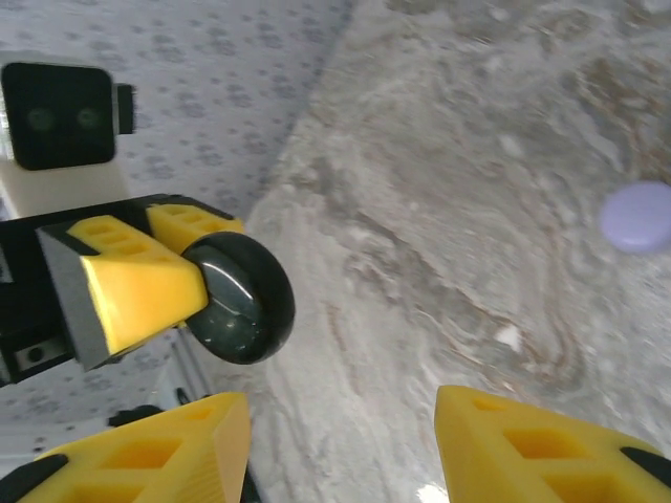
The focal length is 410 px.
How far to the side of the end effector does the black disc at (245, 324) lie? No need to be exact. Left: 31 mm.
For the lilac round puck at (636, 212), what's the left/right correction for the gripper? No need to be exact. Right: 199 mm.
Along the gripper's axis, how far is the black disc at (245, 324) ahead of the jaws? No need to be exact. 43 mm.
